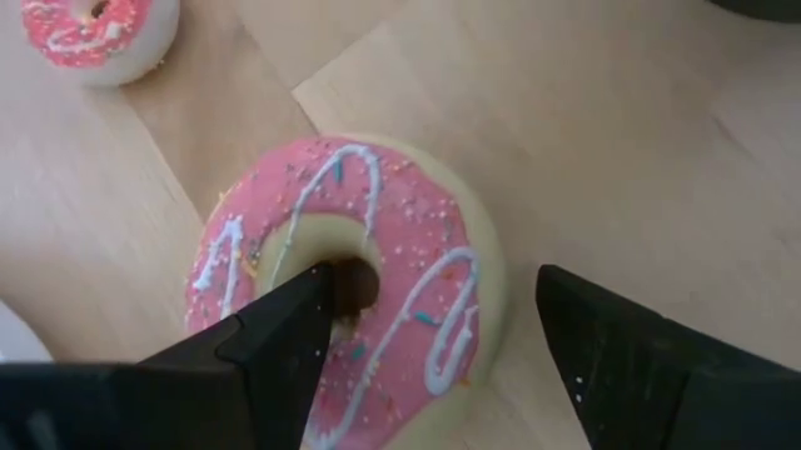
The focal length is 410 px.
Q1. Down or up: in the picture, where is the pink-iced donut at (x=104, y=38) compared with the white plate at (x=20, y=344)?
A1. up

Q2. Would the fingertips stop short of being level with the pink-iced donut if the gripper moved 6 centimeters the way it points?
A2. no

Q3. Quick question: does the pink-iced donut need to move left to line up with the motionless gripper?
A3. no

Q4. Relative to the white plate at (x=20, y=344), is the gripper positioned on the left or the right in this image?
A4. right

